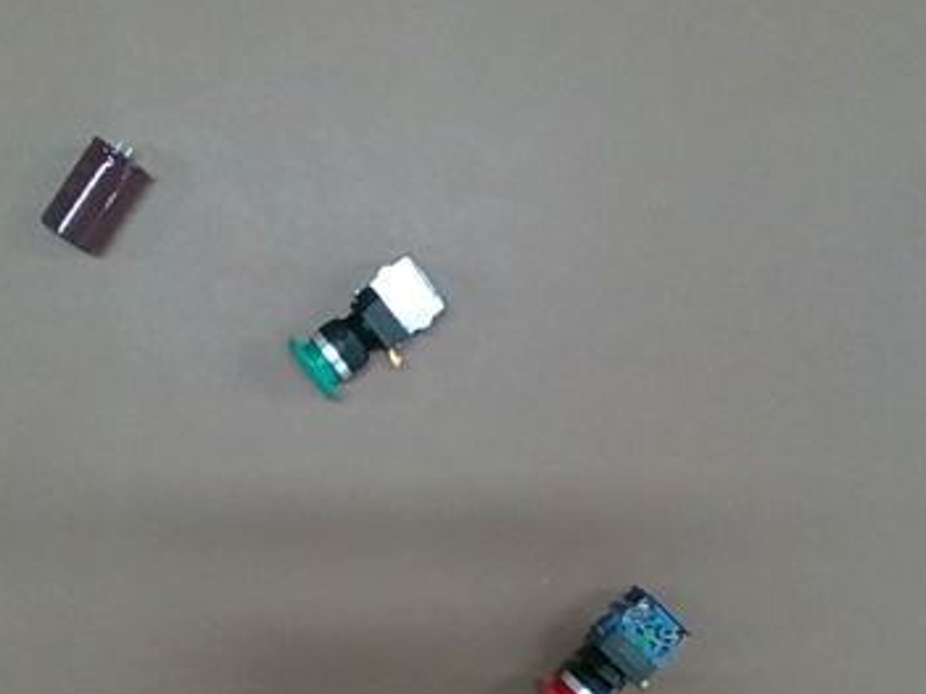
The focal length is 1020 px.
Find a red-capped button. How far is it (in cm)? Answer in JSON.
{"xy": [616, 661], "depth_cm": 54.4}
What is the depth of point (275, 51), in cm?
51.8
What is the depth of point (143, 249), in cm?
52.9
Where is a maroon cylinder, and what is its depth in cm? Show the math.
Location: (104, 196)
Edge pixels: (68, 240), (128, 150)
Apparent size = √((128 − 68)² + (240 − 150)²) = 108 px
Actual size ≈ 5.3 cm
Distance from the camera = focal length × actual size ÷ apparent size = 1020 × 5.3 ÷ 108 = 50.1 cm
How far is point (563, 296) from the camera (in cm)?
54.1
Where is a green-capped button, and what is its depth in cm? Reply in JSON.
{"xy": [360, 331], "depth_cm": 51.7}
